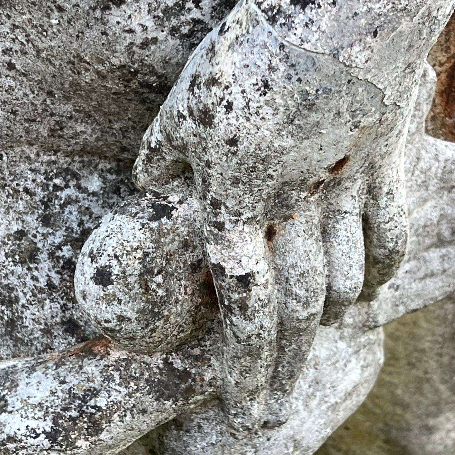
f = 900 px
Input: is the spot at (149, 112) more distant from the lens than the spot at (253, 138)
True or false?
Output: true
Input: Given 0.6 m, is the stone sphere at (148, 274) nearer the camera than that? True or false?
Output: true
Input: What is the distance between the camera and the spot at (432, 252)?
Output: 0.495 m
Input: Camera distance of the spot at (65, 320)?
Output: 0.448 m
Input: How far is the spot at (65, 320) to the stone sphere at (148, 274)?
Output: 0.091 m
